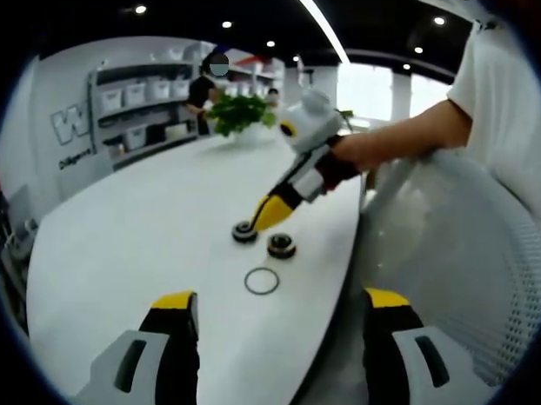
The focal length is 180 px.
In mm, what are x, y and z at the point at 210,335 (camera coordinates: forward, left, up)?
(154, 67, -143)

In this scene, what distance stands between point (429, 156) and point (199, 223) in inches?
17.02

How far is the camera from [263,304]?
193mm

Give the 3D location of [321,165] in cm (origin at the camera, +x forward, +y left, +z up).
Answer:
(20.9, -6.0, 4.4)

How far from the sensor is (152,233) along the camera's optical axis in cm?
31.4

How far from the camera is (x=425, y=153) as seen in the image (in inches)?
8.71

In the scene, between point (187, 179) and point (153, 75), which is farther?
point (153, 75)

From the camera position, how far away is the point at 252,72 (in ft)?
9.695

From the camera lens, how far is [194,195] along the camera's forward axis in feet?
1.495

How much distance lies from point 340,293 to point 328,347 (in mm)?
73

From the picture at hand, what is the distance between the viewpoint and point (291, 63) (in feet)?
13.785

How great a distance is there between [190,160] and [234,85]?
2.892 meters

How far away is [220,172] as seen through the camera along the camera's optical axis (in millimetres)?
596

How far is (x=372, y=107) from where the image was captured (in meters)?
3.921

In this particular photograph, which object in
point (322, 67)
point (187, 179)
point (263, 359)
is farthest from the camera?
point (322, 67)

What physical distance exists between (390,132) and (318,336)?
0.285 meters

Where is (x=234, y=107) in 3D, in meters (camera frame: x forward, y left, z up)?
(0.786, 0.173, 0.452)

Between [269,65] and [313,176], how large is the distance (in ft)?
14.869

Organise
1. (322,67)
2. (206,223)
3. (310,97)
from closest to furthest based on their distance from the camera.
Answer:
(310,97) < (206,223) < (322,67)

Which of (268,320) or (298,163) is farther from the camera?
(298,163)

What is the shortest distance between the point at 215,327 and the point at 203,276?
3.13 inches

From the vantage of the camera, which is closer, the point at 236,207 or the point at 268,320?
the point at 268,320

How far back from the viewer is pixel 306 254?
0.871 feet
